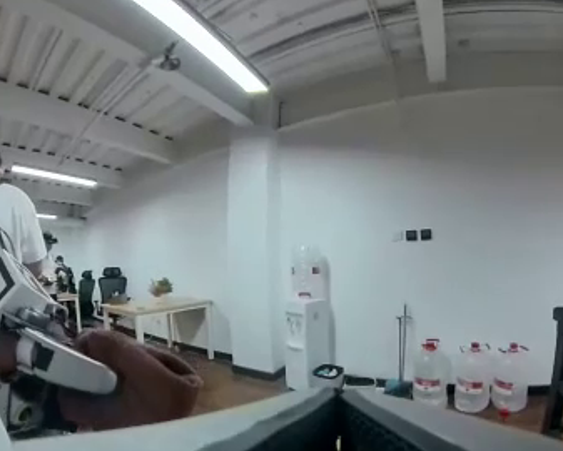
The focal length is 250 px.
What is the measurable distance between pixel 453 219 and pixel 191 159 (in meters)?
2.993

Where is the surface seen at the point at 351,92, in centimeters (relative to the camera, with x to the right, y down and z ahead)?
(56.7, -118.5, 208.8)

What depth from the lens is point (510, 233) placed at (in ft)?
4.142

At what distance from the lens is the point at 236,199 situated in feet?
8.243

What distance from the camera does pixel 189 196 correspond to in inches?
123.97

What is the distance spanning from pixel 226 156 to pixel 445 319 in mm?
2669

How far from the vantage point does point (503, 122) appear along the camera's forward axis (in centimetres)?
137.5

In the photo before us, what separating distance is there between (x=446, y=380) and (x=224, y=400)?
1686 millimetres

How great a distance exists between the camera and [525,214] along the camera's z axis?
1216mm

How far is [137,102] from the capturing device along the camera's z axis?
2560 millimetres

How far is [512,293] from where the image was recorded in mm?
1183

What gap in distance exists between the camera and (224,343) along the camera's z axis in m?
2.595

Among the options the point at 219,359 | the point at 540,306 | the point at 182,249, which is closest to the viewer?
the point at 540,306

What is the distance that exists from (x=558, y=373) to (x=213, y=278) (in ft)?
9.351

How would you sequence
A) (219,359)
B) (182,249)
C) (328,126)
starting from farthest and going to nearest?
(182,249)
(219,359)
(328,126)

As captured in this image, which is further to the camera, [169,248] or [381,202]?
[169,248]

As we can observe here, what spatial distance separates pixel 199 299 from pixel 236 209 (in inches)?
44.96

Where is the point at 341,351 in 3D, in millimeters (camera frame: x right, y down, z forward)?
(456, 1005, 1805)

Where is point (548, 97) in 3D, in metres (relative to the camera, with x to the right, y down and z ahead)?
(1.882, -1.083, 1.175)

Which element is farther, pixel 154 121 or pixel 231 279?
pixel 154 121

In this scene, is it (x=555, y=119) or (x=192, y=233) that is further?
(x=192, y=233)

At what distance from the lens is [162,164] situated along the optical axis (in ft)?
11.872

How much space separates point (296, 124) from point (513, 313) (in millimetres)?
2386
